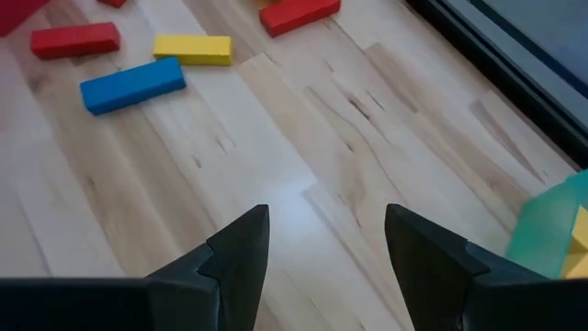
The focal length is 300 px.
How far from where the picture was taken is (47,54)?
0.949ft

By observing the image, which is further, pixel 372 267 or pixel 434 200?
pixel 434 200

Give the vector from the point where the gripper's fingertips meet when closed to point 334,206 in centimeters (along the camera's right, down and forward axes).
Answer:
(2.3, 1.6, 15.4)

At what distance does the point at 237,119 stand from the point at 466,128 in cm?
23.0

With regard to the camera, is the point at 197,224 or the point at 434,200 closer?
the point at 197,224

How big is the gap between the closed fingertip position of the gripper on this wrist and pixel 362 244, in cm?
15.8

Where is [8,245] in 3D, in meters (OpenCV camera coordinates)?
(-0.228, 0.061, 0.233)

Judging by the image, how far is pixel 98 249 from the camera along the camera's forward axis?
237mm

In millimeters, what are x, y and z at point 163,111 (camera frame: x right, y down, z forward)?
(-128, -54, 284)

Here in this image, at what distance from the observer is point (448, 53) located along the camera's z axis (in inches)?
13.16

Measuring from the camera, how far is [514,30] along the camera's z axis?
1569 millimetres

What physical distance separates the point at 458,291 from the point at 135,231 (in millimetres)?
248

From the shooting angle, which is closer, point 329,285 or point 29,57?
point 329,285

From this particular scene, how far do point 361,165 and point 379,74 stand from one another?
0.359ft

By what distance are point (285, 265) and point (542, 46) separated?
1.964m

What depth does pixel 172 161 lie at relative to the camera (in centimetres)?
26.7

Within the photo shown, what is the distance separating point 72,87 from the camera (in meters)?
0.286

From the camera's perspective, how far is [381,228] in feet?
0.851

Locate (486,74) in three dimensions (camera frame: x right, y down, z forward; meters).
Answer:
(0.208, -0.102, 0.325)

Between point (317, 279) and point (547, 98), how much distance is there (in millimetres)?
293

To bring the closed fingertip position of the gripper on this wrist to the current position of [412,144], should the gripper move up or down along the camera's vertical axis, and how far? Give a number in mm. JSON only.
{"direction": "up", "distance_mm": 41}

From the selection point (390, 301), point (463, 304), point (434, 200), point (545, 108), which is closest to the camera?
point (463, 304)

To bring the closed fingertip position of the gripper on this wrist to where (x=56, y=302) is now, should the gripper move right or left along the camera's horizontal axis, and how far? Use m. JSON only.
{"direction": "left", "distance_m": 0.039}

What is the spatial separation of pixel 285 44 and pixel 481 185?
0.803 ft

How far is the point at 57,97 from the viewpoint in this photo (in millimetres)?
281

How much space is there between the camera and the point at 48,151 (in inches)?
10.31

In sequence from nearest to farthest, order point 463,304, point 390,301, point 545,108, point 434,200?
point 463,304 < point 390,301 < point 434,200 < point 545,108
